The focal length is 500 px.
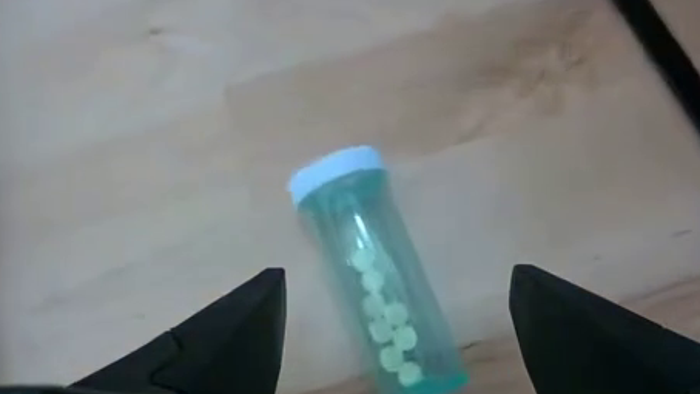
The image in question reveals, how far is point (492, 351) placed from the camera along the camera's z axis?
130mm

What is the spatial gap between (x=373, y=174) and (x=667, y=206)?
0.286 ft

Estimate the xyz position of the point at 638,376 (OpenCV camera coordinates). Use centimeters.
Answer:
(3.8, 2.4, 6.5)

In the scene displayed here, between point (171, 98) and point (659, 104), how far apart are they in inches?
6.02

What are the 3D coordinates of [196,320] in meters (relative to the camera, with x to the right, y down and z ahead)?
(-0.024, 0.019, 0.078)

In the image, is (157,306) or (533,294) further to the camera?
(157,306)

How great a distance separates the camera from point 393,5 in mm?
169

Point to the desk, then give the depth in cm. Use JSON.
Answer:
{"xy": [133, 105], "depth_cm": 15.7}

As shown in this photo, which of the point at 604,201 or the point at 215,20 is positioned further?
the point at 215,20

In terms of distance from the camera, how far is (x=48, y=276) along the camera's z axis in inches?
5.47

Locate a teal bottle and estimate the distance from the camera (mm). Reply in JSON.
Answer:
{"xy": [378, 283], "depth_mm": 133}

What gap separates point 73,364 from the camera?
0.13 metres

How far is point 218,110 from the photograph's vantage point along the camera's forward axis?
0.512 ft

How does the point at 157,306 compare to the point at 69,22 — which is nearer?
the point at 157,306

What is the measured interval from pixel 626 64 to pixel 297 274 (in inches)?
4.88

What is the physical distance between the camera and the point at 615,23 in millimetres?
165

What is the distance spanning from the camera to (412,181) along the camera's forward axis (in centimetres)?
14.7

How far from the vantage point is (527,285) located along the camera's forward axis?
9.7cm

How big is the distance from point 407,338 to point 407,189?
43mm
